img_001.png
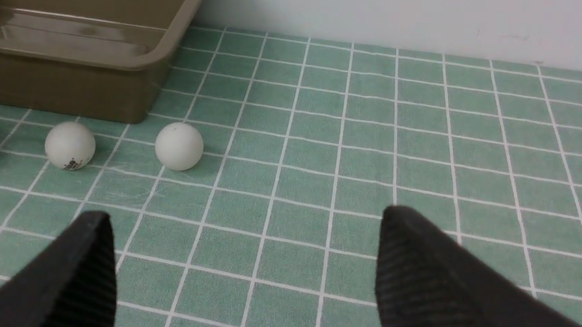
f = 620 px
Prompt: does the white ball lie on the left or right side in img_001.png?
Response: left

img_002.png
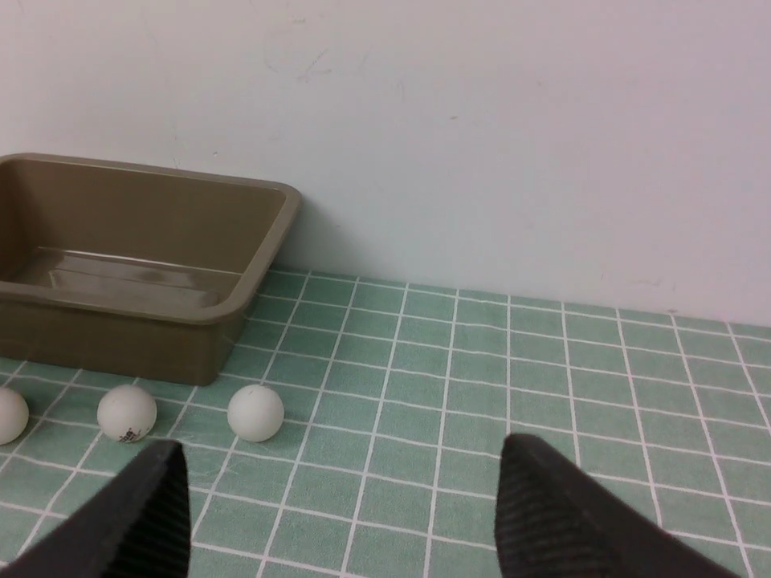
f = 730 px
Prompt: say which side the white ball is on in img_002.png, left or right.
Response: left

